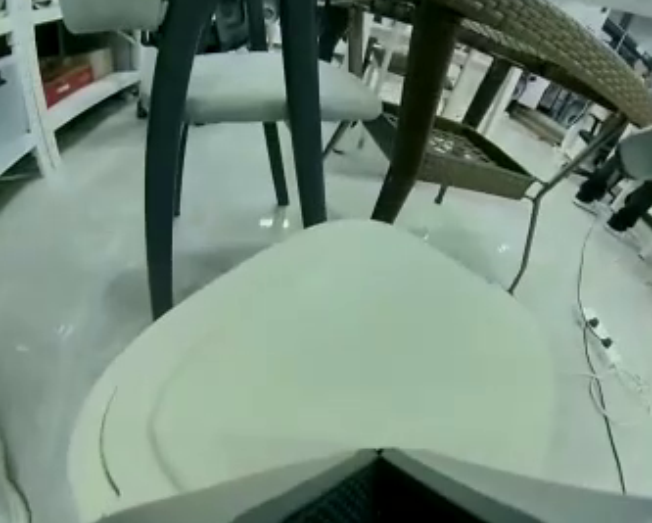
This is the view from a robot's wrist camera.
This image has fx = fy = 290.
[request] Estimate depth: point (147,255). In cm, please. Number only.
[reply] 43.1
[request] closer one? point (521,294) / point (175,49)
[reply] point (175,49)
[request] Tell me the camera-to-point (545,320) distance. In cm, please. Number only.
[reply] 75.9
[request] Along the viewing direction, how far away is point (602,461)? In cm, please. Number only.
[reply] 41.5
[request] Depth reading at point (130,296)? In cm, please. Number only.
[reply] 62.6
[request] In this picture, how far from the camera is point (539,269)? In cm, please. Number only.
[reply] 96.1
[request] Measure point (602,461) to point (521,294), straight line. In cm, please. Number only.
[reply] 55.3
